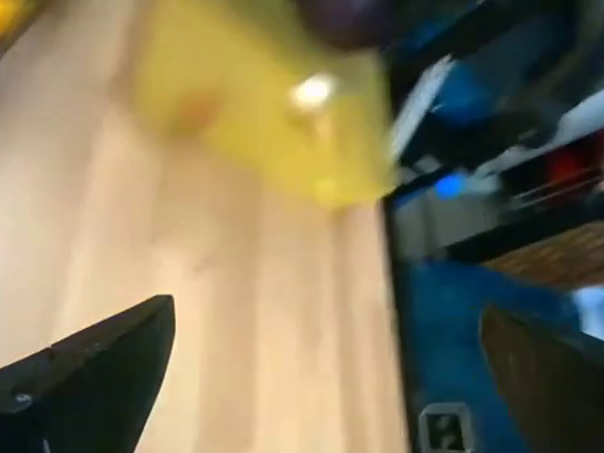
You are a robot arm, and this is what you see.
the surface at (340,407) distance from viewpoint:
36.1cm
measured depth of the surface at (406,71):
55.6cm
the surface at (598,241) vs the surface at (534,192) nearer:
The surface at (598,241)
